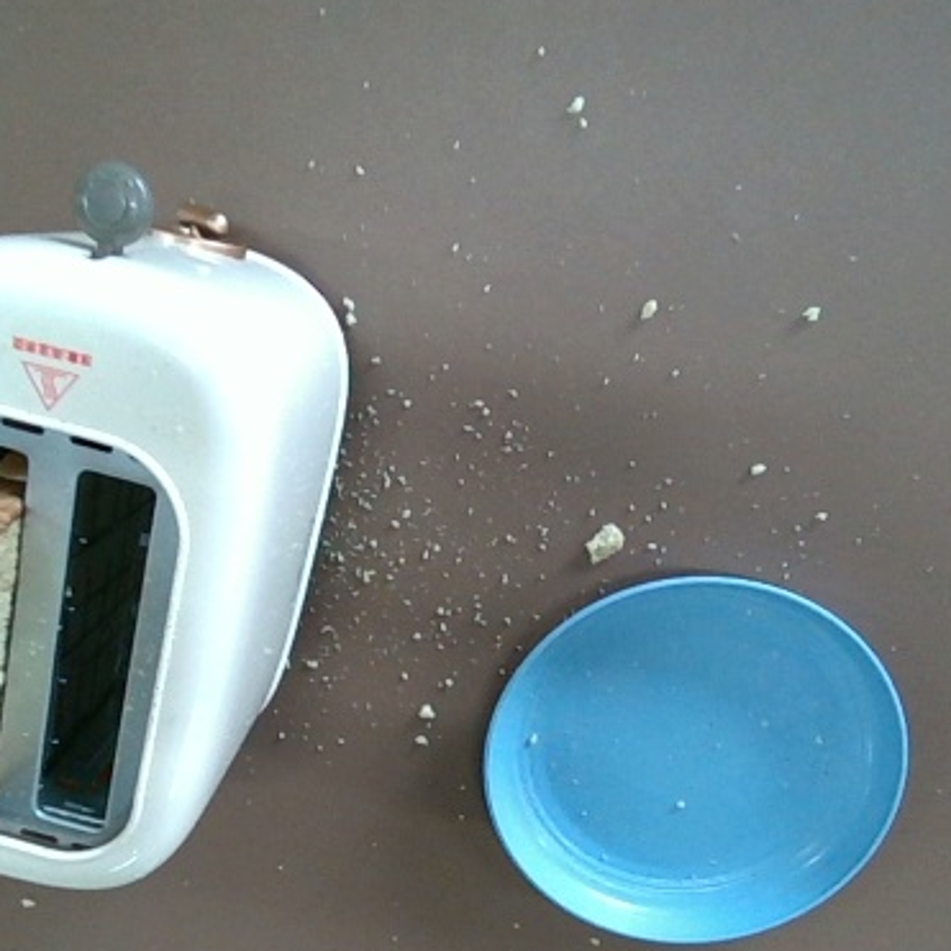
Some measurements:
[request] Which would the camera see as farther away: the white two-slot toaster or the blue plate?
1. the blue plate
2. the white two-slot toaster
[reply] 1.
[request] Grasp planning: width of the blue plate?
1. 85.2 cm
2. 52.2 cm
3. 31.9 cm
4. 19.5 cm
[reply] 4.
